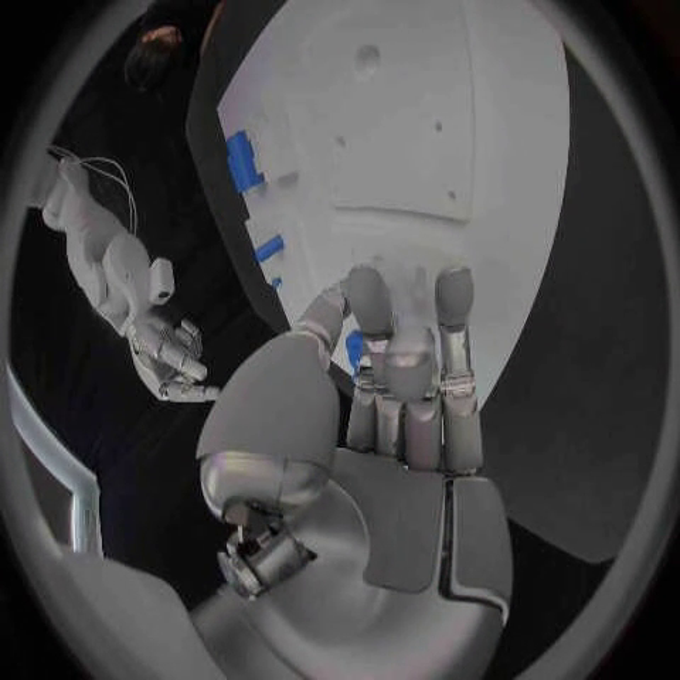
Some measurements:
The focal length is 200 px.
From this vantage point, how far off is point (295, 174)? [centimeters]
15.3cm
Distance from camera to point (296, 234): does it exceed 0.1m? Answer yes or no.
yes
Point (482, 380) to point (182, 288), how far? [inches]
52.1in
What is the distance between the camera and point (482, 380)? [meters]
0.136m
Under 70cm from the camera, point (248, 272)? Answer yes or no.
yes
